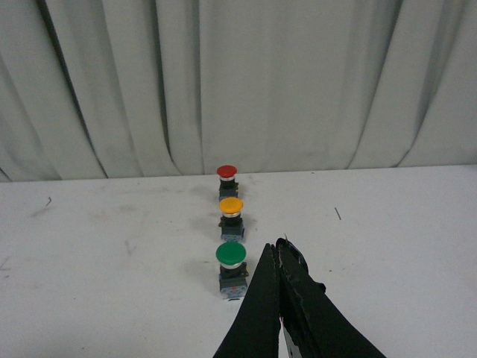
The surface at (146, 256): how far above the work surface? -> Its height is 0mm.
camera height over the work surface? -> It's 347mm up.
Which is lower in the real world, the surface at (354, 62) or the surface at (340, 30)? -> It's the surface at (354, 62).
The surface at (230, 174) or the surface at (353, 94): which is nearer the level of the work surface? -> The surface at (230, 174) is lower.
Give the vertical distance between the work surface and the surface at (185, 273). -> Its height is 0mm.
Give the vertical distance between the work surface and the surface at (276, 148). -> Its height is 68mm.
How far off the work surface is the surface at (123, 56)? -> It's 269mm up.
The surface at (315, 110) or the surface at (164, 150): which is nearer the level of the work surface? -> It's the surface at (164, 150).
